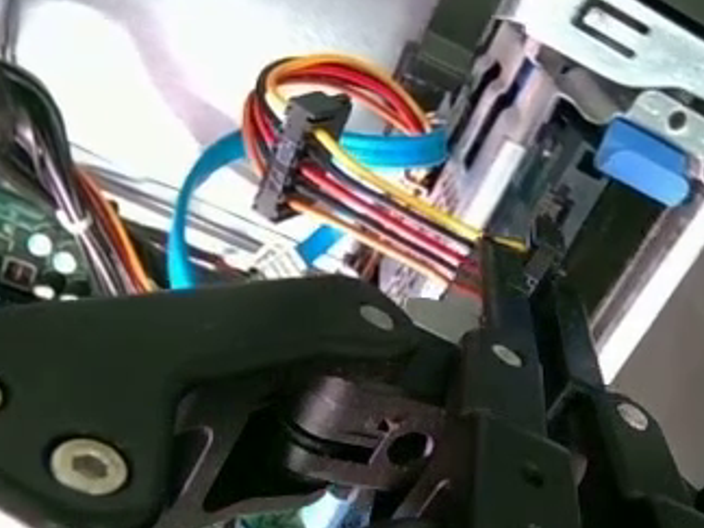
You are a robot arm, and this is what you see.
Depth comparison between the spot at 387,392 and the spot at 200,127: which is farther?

The spot at 200,127.

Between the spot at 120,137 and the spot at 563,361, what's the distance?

9.0 inches.

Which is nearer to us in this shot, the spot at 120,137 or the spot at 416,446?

The spot at 416,446.

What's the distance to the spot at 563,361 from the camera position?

5.3 inches.

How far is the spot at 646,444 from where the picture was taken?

4.6 inches.

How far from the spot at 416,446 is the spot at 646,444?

1.3 inches.

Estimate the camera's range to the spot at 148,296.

3.9 inches.

